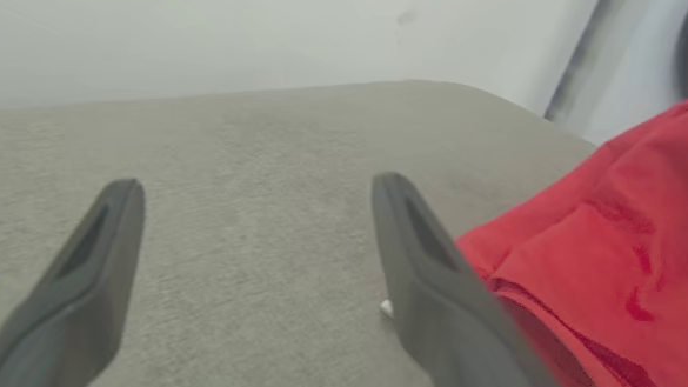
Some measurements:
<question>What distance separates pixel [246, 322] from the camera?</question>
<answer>roughly 257 millimetres</answer>
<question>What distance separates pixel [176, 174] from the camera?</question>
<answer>roughly 344 millimetres</answer>
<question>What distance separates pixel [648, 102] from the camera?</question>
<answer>roughly 1122 millimetres</answer>
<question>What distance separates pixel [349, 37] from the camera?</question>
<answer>roughly 773 millimetres</answer>
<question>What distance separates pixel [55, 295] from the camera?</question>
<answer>roughly 75 millimetres</answer>
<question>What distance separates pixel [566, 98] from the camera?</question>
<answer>roughly 1232 millimetres</answer>
